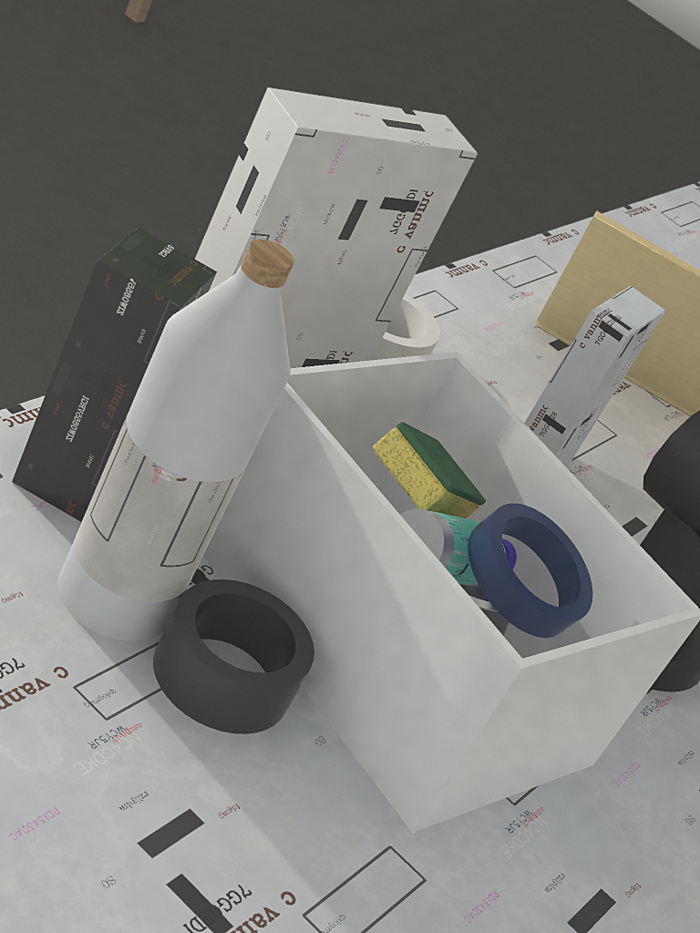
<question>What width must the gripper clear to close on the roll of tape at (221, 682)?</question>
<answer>Around 10.2 cm, I'd say.</answer>
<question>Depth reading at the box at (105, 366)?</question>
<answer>I'd say 120.2 cm.</answer>
